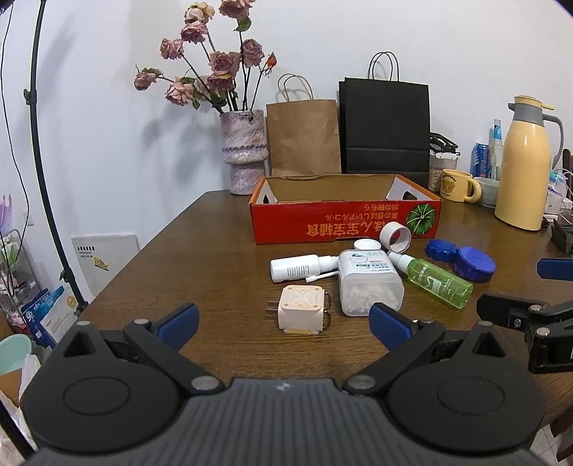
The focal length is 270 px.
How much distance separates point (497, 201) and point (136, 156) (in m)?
1.150

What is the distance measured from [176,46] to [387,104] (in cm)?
59.7

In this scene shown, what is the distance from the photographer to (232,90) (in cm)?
61.1

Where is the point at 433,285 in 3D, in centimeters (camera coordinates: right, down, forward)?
(17.7, 5.5, 28.0)

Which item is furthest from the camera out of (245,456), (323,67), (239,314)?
(323,67)

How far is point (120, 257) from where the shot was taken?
1004mm

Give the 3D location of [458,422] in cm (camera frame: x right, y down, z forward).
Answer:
(3.7, 3.9, 3.7)

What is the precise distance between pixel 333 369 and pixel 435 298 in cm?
16.3

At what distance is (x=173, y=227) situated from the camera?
562mm

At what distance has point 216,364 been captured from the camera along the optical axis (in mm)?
222

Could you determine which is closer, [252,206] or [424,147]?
[252,206]

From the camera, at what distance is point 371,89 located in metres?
0.626

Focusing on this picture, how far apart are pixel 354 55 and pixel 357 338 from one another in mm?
809

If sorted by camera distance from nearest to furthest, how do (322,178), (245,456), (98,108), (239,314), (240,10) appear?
(245,456) → (239,314) → (240,10) → (322,178) → (98,108)

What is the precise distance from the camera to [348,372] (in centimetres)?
20.6

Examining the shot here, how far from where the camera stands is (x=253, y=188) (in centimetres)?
76.2

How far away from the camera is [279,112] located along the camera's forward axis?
2.392 ft

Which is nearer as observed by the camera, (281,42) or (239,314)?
(239,314)

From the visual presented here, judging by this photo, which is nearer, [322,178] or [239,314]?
[239,314]

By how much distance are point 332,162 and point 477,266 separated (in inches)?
21.11

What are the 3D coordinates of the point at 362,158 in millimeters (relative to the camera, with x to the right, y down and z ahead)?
(216, -224, 702)

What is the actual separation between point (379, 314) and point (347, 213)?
308mm

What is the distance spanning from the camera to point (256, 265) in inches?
15.41
